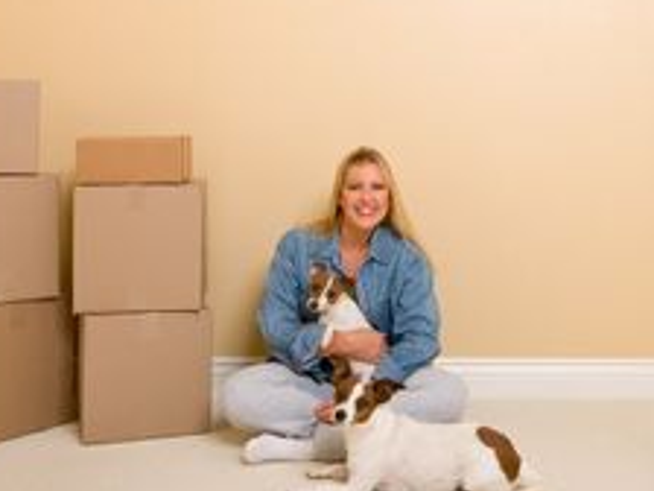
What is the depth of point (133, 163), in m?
3.342
